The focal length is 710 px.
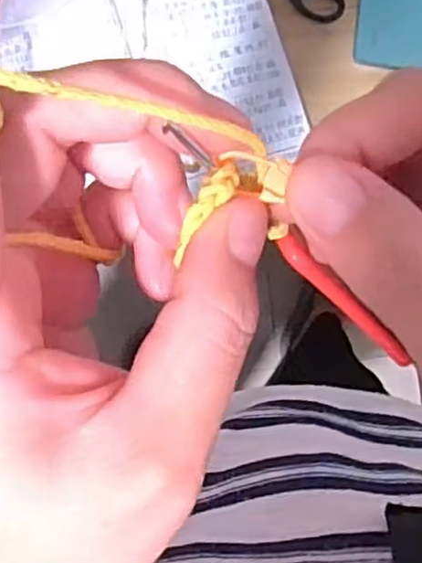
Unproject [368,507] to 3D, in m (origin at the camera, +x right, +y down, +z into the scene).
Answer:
(0.062, 0.089, 0.289)

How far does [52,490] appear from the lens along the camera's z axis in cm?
14.0

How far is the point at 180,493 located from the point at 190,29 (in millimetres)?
504

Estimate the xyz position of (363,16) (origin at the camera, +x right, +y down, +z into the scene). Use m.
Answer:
(0.133, -0.232, 0.620)

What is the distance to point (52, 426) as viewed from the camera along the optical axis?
0.454ft

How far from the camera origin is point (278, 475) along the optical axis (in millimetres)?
336

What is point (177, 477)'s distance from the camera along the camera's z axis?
14.4 centimetres

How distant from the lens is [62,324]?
179mm

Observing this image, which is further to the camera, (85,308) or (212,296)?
(85,308)

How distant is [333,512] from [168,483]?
16.5 cm

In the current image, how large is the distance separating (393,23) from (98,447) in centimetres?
57.4

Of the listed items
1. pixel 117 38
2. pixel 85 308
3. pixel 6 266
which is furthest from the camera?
pixel 117 38

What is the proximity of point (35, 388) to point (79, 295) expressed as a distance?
5.3cm

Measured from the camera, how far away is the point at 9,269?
13.5 cm

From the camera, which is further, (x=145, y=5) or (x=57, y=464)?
(x=145, y=5)

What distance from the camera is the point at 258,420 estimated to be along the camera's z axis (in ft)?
1.274

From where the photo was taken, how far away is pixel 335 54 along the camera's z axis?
0.612 meters

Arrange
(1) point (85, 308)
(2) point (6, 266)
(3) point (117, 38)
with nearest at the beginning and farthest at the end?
1. (2) point (6, 266)
2. (1) point (85, 308)
3. (3) point (117, 38)

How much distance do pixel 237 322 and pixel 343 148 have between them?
45 millimetres

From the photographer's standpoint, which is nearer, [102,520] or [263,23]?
[102,520]

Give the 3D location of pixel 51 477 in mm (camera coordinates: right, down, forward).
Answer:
(-31, 38, 139)

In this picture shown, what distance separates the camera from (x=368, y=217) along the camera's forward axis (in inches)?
5.76

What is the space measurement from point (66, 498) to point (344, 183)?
85 millimetres
